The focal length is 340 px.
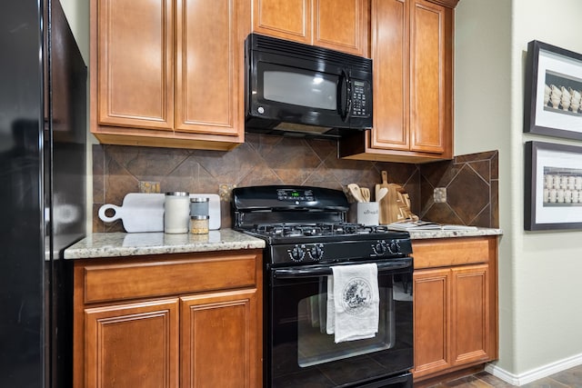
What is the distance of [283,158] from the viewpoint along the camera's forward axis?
85.0 inches

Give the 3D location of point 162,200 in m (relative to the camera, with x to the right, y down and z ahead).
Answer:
(-0.70, 0.03, 1.82)

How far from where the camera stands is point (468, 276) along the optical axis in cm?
196

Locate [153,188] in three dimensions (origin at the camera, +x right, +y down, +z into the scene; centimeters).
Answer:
(-76, -3, 184)

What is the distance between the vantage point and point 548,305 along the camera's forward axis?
2.06 meters

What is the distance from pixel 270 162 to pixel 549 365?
212cm

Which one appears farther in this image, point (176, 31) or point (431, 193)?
point (431, 193)

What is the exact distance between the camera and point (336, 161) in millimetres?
2330

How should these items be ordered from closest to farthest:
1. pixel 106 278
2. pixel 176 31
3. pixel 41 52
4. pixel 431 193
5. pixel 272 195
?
pixel 41 52, pixel 106 278, pixel 176 31, pixel 272 195, pixel 431 193

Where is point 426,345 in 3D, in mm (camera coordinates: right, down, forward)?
(735, 826, 1824)

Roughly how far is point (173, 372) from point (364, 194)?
1573mm

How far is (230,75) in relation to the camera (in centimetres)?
170

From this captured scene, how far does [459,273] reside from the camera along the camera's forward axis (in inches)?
75.9

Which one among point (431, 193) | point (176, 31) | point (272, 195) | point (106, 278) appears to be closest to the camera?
point (106, 278)

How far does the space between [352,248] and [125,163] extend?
4.19ft

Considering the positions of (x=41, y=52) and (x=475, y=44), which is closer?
(x=41, y=52)

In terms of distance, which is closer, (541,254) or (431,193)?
(541,254)

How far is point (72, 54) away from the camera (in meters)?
1.37

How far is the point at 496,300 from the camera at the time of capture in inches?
79.4

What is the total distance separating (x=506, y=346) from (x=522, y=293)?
0.33m

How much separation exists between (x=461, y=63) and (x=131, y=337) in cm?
249

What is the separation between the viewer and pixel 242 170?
205 centimetres

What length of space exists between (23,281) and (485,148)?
2356mm
